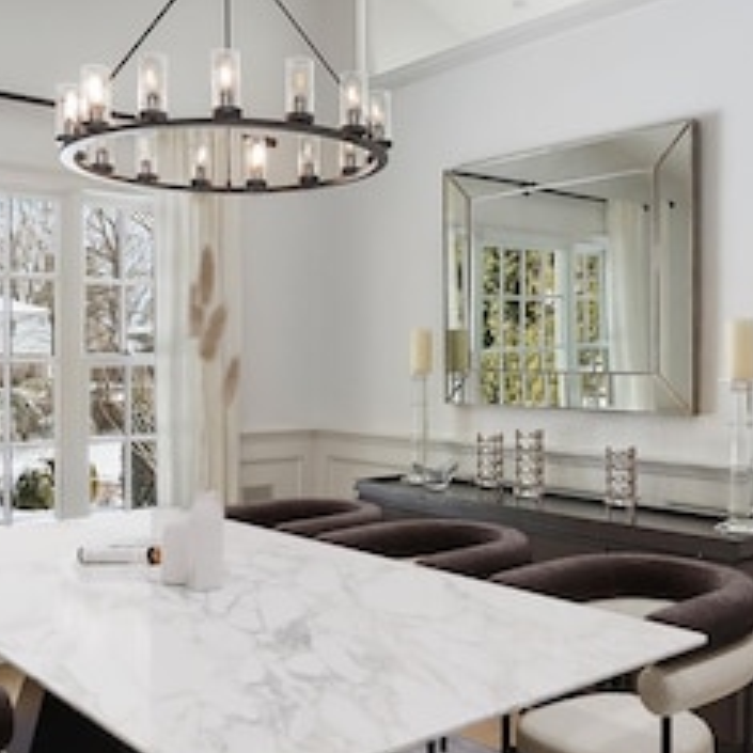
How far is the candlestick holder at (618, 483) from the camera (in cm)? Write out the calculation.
Edge pixels: (627, 445), (627, 521)
True span ≈ 27.1 cm
Span in the image = 521 − 445 = 76 px
Focal length ≈ 980 px
Depth = focal length × true span ÷ span in the image = 980 × 27.1 ÷ 76 = 349.4 cm
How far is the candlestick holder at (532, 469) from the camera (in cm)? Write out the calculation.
Edge pixels: (529, 429), (530, 499)
True span ≈ 27.4 cm
Span in the image = √((530 − 529)² + (499 − 429)²) = 70 px
Depth = focal length × true span ÷ span in the image = 980 × 27.4 ÷ 70 = 383.6 cm
